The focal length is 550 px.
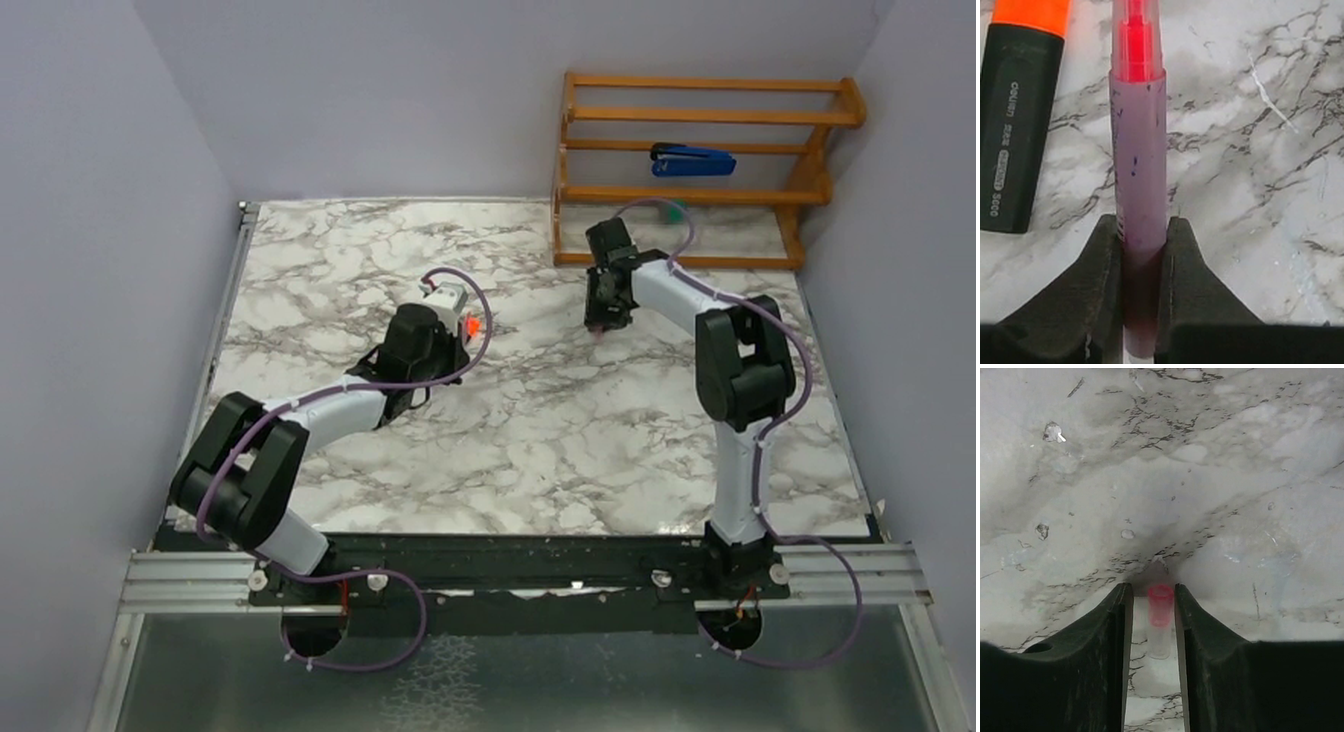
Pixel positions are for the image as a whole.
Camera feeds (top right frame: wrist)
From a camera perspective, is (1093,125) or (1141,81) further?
(1093,125)

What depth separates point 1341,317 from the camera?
22.5 centimetres

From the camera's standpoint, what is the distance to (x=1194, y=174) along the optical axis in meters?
0.218

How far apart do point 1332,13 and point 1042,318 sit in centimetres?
20.3

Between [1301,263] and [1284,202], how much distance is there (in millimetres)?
26

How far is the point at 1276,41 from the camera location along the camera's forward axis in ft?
0.754

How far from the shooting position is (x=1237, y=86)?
225 millimetres

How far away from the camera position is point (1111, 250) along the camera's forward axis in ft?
0.386

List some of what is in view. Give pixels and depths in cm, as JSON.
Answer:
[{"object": "orange-capped black marker", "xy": [1015, 128], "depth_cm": 19.3}, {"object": "slim pale pink pen", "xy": [1138, 118], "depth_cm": 10.2}]

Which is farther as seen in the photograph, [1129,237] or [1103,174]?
[1103,174]

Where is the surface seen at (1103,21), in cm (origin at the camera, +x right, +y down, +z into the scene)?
(-2.4, -6.4, 21.6)

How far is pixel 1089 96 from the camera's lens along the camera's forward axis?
0.213 m

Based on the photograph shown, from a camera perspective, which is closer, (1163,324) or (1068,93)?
(1163,324)

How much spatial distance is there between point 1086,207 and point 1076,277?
0.108 metres

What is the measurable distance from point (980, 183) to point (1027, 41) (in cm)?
5.3

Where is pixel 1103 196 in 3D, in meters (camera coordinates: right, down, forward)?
(-0.023, 0.005, 0.211)

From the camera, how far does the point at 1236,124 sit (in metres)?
0.223

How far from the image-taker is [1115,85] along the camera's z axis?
101mm
